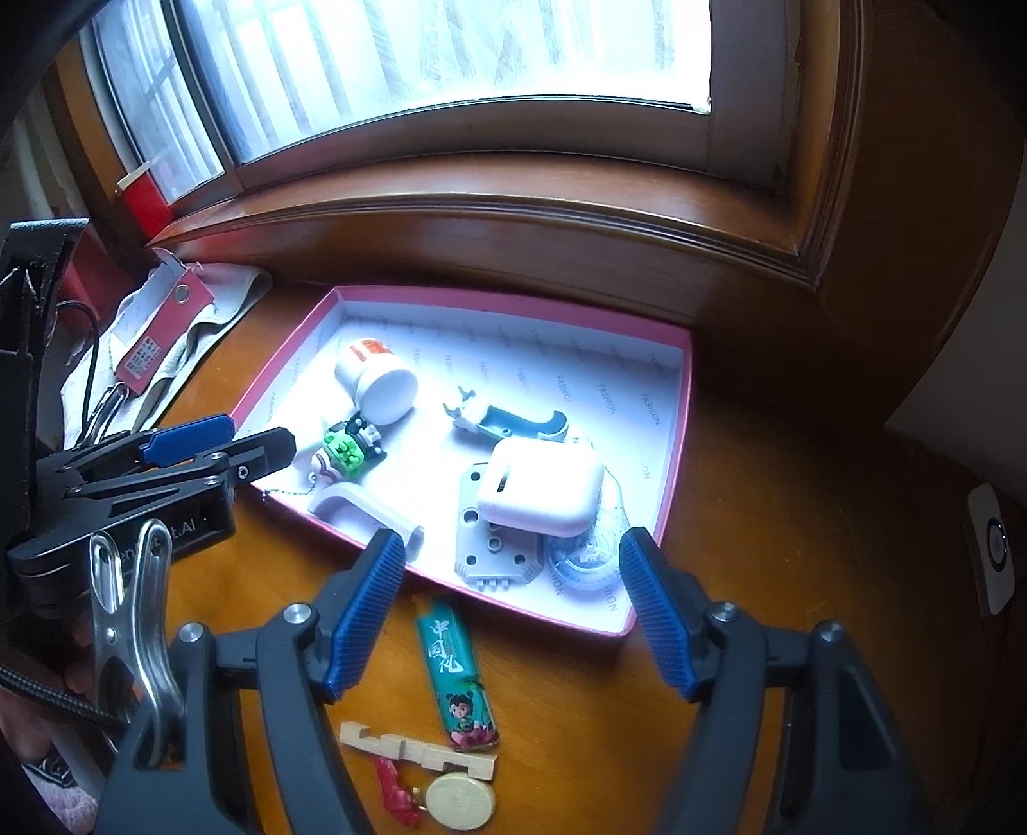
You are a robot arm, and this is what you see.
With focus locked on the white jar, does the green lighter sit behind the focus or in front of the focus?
In front of the focus
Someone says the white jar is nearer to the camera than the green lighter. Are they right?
No
